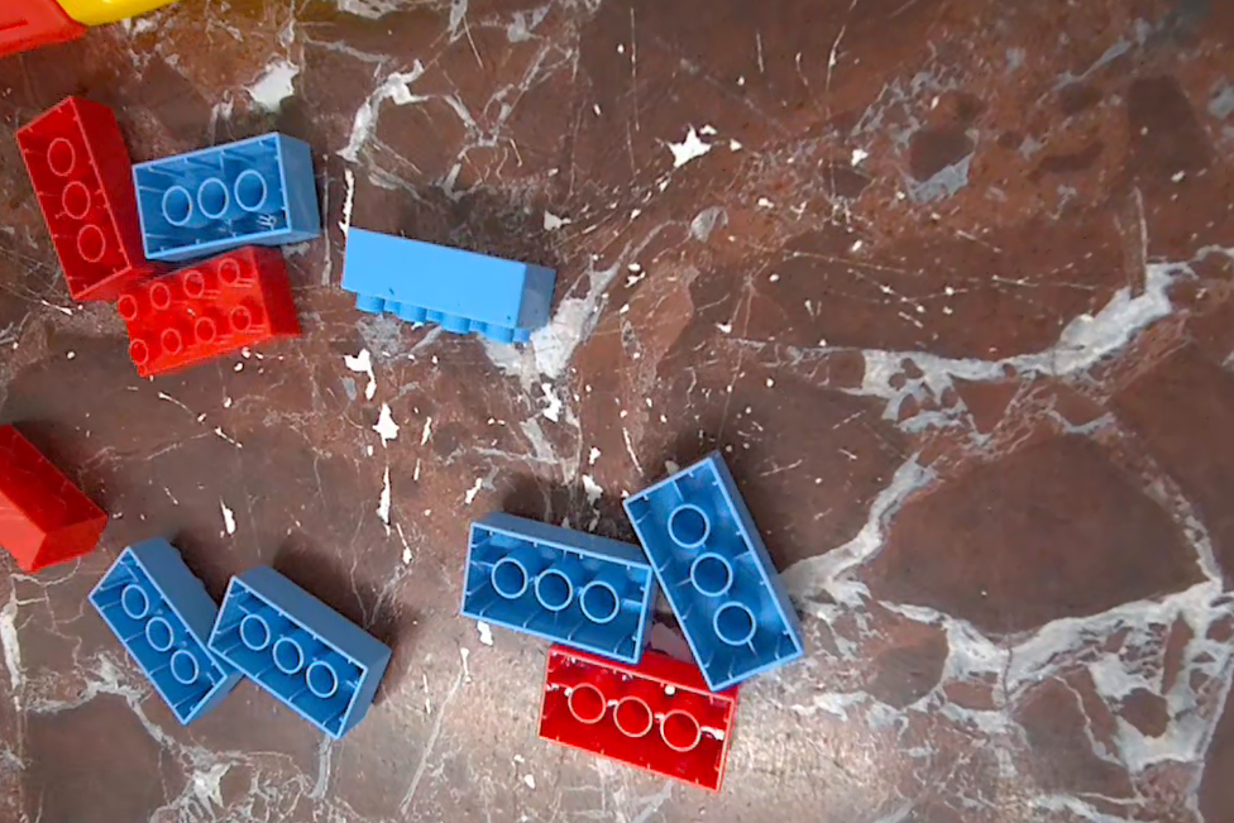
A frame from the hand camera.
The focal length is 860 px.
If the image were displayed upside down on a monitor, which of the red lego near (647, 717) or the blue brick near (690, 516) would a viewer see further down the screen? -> the blue brick
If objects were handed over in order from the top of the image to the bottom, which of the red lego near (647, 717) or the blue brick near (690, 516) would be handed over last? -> the red lego
